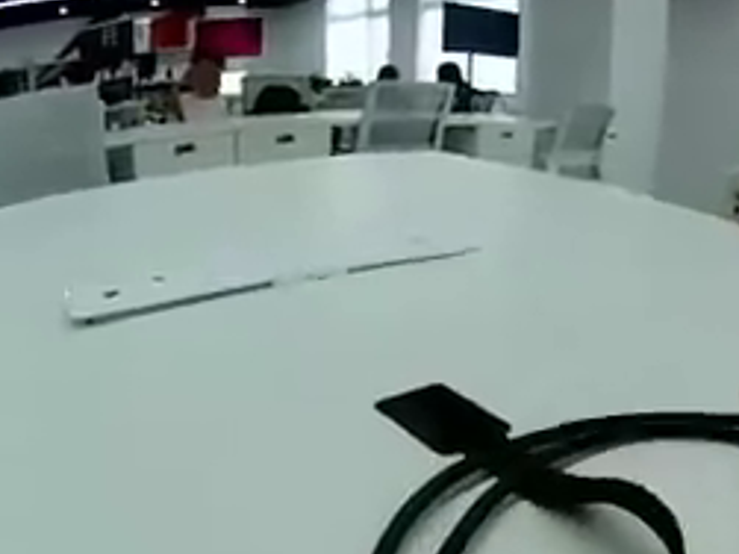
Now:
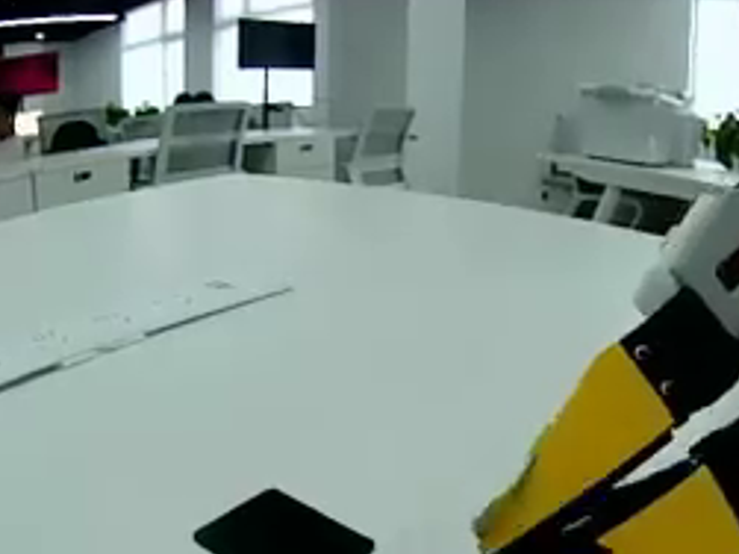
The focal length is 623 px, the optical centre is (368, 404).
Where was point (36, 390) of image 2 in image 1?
[250, 300]
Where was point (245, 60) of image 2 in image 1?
[450, 42]
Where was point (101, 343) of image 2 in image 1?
[309, 271]
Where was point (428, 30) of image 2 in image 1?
[630, 30]
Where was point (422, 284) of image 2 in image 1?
[593, 261]
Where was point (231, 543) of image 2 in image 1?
[403, 412]
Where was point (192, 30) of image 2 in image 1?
[397, 9]
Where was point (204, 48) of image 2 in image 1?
[409, 27]
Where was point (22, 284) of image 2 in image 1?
[236, 221]
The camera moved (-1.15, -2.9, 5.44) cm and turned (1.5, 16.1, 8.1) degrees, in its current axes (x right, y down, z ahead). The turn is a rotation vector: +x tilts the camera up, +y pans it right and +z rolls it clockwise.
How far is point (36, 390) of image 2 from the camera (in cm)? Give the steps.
Same point in image 1: (250, 300)
Lens distortion: too large to triangulate
Estimated depth ≈ 27.1 cm
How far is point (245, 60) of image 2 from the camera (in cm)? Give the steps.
Same point in image 1: (450, 42)
Lens distortion: too large to triangulate
Estimated depth ≈ 351.2 cm
